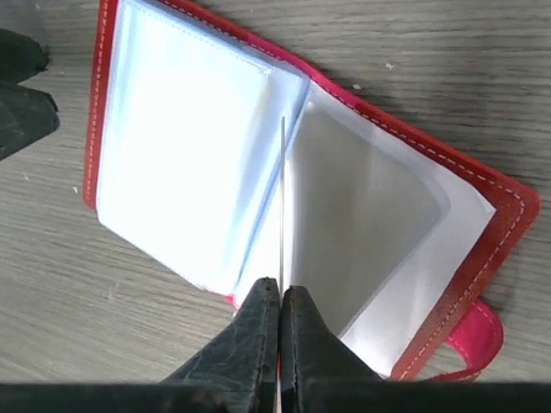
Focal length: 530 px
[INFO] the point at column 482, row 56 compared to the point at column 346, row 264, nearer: the point at column 482, row 56
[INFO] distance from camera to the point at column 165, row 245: 21 centimetres
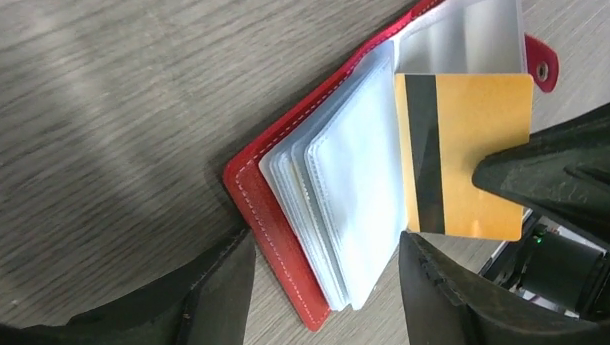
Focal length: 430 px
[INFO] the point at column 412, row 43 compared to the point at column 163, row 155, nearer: the point at column 163, row 155
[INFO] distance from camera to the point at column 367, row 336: 25 centimetres
